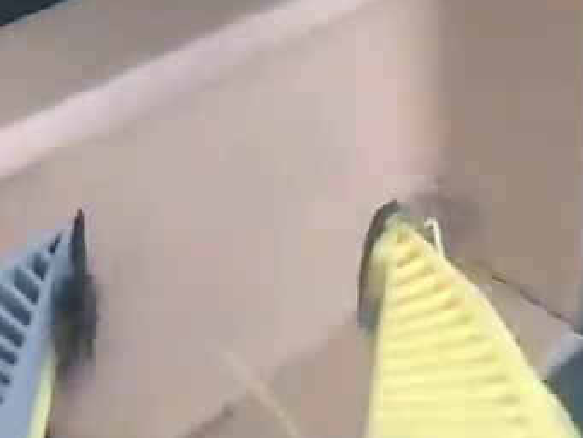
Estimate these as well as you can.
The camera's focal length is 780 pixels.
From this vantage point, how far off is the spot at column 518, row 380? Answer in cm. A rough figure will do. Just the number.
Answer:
10
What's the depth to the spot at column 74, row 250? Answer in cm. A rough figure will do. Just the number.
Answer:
12
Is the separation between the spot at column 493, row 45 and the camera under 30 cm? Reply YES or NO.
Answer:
YES
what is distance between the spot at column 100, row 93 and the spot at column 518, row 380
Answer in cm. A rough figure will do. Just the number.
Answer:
8
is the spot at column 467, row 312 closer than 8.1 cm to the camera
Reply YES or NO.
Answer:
NO
